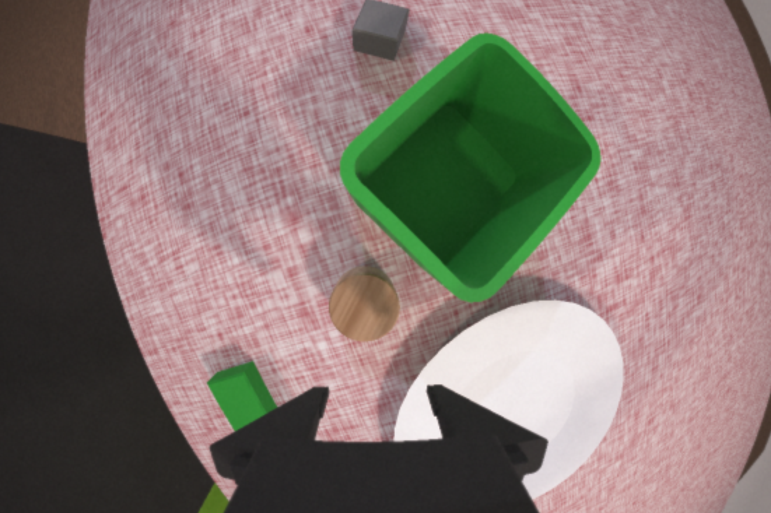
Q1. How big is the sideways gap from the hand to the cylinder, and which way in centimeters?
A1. Left by 0.7 centimeters.

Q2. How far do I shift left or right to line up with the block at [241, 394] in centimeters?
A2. Left by 9.0 centimeters.

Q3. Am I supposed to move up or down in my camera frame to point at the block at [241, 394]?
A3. Down.

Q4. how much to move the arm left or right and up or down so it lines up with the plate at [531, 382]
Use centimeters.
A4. Right by 11.6 centimeters, then down by 3.9 centimeters.

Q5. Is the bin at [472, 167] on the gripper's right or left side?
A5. Right.

